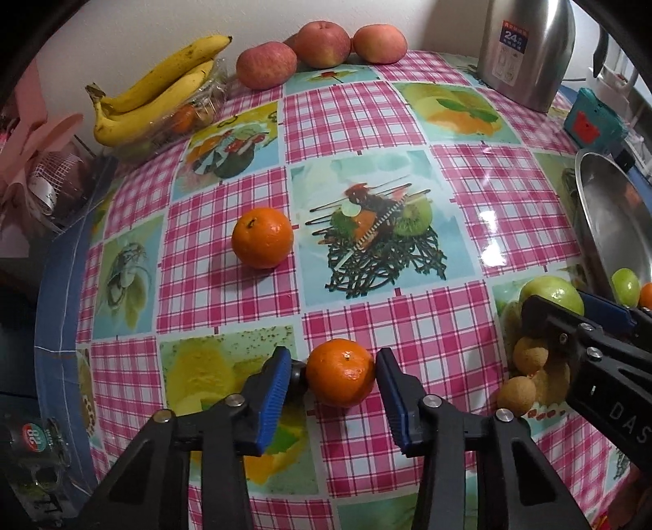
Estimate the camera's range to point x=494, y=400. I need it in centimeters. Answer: Close to 12.3 cm.
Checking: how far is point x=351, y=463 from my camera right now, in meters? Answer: Looks like 0.125 m.
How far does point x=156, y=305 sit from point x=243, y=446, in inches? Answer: Straight line: 6.6 in.
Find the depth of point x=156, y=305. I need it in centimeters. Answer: Depth: 17.3 cm.
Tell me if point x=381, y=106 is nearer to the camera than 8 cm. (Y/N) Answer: N
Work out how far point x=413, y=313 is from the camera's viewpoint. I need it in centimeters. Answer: Approximately 14.6 cm.
